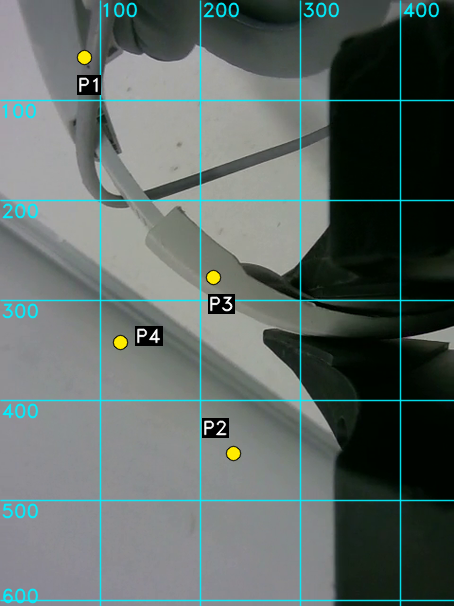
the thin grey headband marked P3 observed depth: 9.9 centimetres
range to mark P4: 54.9 centimetres
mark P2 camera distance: 57.4 centimetres
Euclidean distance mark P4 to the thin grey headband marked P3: 48.3 centimetres
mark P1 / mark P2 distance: 57.0 centimetres
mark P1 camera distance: 8.9 centimetres
